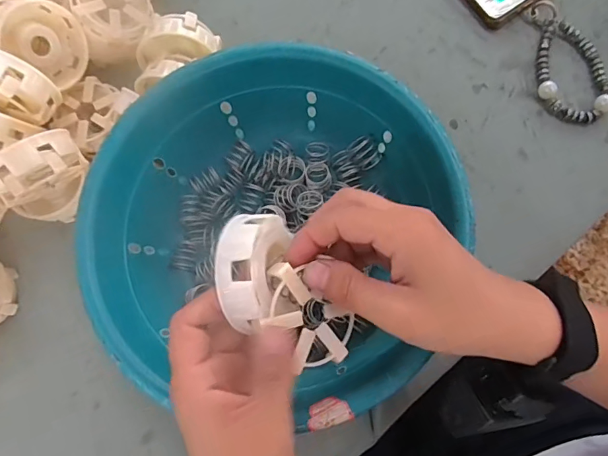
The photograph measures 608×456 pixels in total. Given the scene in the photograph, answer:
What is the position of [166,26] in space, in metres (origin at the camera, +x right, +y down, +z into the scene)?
(-0.111, -0.163, 0.368)

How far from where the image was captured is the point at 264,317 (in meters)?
0.226

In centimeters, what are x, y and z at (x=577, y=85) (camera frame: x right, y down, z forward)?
(25.8, -13.4, 39.7)

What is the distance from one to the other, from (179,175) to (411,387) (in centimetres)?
26.1

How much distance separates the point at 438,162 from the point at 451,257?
0.378 feet

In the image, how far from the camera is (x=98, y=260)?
1.015 ft

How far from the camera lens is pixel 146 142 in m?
0.338

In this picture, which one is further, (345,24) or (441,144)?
(345,24)

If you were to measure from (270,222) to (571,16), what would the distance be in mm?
393

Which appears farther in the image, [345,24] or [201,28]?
[345,24]

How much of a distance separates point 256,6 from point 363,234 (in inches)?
12.54

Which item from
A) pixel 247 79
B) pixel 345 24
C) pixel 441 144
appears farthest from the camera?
pixel 345 24

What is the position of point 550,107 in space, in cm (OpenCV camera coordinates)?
(22.7, -11.0, 38.9)

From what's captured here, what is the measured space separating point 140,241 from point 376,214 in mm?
208

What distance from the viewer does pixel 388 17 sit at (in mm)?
423

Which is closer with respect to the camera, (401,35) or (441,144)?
(441,144)

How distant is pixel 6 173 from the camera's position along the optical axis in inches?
12.82

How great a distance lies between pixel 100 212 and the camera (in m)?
0.316

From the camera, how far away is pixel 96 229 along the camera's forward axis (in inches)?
12.30

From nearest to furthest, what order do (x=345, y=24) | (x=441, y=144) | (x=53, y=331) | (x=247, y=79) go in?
1. (x=441, y=144)
2. (x=247, y=79)
3. (x=53, y=331)
4. (x=345, y=24)

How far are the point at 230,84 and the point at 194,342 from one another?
0.690 feet

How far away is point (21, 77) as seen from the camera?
34.2 centimetres

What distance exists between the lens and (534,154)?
386 mm
